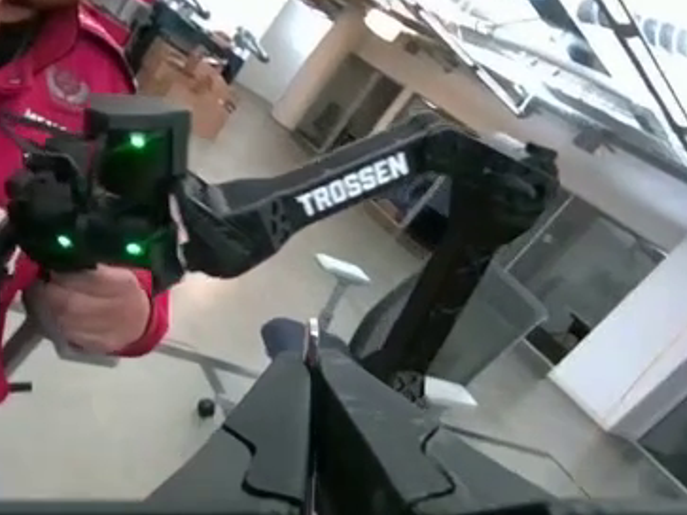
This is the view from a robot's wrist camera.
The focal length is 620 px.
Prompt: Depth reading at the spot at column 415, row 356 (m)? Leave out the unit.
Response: 0.59

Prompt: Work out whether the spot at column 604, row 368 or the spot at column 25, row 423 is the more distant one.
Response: spot at column 604, row 368

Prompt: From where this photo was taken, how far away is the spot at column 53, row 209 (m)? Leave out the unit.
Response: 0.42

